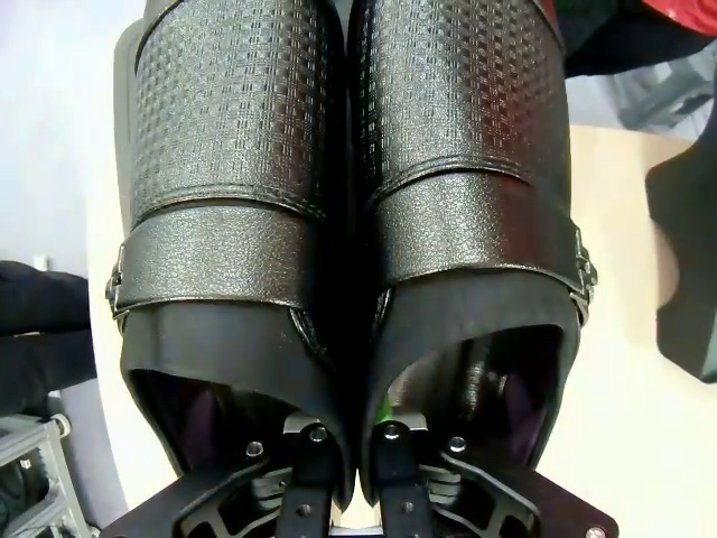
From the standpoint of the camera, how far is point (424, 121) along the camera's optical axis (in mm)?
100

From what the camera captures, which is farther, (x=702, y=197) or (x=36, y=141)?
(x=36, y=141)

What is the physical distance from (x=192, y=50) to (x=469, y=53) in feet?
0.255

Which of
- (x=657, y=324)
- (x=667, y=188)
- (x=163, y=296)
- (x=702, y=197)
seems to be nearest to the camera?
(x=163, y=296)

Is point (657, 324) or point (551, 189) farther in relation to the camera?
point (657, 324)

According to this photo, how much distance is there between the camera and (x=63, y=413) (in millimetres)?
1213

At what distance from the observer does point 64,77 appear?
3.854ft

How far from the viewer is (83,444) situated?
1.215 m

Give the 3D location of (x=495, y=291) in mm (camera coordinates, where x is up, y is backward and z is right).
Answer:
(-4, -90, 32)

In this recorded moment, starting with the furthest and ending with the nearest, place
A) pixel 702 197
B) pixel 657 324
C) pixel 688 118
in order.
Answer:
1. pixel 688 118
2. pixel 657 324
3. pixel 702 197

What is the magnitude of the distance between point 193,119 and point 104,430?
1.556 metres

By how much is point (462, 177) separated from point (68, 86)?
173.3cm

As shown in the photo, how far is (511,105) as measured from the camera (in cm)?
10.0

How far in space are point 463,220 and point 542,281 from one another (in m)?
0.025

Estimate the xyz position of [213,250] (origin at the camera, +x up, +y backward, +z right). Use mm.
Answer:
(6, -90, -34)

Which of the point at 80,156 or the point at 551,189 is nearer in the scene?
the point at 551,189

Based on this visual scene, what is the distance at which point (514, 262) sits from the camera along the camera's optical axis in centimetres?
9.1

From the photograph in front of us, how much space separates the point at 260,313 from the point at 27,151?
176.1 centimetres

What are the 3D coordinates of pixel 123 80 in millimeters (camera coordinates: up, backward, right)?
(104, -174, -125)

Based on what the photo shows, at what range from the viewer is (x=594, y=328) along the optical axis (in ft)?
0.953

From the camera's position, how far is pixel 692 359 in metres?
0.246

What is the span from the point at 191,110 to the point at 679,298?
0.361m

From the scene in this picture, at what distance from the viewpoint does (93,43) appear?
3.852 feet
